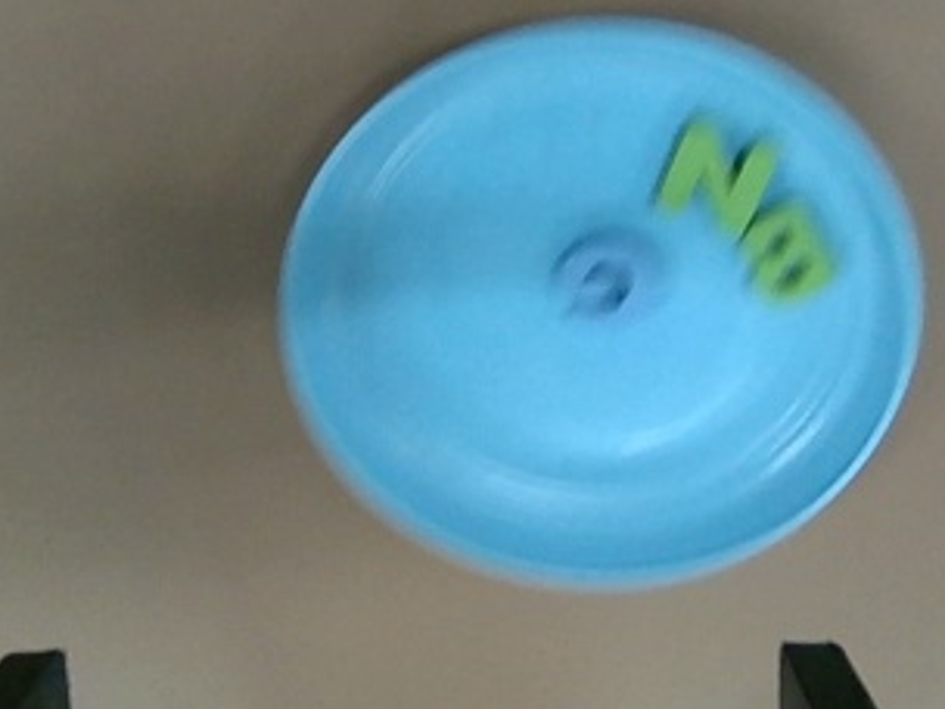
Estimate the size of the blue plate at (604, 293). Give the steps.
Actual size ≈ 19.6 cm
Opposite edges: (281, 303), (921, 303)
Size in the image = 921 - 281 = 640 px
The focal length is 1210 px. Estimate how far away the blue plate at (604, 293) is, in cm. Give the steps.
Depth = focal length * actual size / size in the image = 1210 * 19.6 / 640 = 37.1 cm
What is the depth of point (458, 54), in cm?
34.4
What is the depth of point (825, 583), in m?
0.44
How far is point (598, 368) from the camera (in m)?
0.40
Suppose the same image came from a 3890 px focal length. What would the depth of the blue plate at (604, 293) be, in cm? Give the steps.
Depth = focal length * actual size / size in the image = 3890 * 19.6 / 640 = 119.1 cm
